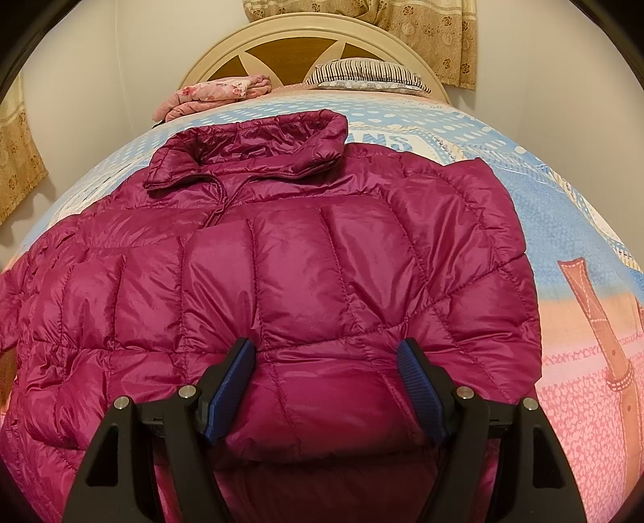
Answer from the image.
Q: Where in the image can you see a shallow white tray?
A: There isn't a shallow white tray in this view.
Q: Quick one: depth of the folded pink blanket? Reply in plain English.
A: From the lens, the folded pink blanket is about 82.2 centimeters away.
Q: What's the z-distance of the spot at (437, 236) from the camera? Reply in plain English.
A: Along the camera's viewing axis, the spot at (437, 236) is 13.6 centimeters out.
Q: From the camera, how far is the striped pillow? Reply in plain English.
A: The distance from the camera to the striped pillow is 92.0 centimeters.
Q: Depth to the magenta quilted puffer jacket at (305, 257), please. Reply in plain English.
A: From the lens, the magenta quilted puffer jacket at (305, 257) is about 13.1 centimeters away.
